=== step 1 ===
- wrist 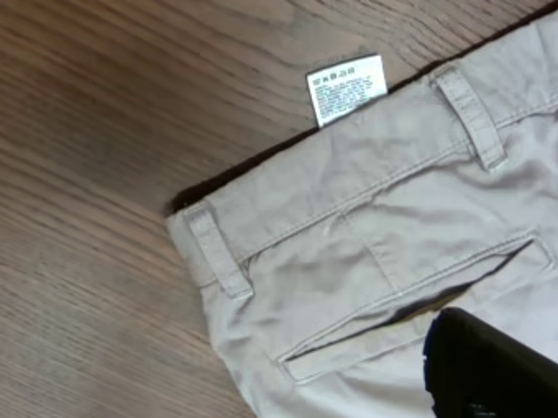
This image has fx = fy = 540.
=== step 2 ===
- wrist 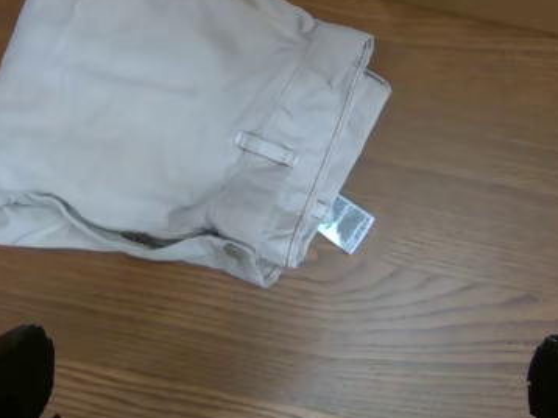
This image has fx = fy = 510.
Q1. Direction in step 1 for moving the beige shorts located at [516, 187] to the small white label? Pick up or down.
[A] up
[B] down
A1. [A] up

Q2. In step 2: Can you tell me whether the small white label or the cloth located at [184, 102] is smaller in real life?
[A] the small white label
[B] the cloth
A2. [A] the small white label

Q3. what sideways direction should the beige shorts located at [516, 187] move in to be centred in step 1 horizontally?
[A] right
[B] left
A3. [B] left

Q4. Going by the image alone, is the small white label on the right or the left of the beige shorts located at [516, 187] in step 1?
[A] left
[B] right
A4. [A] left

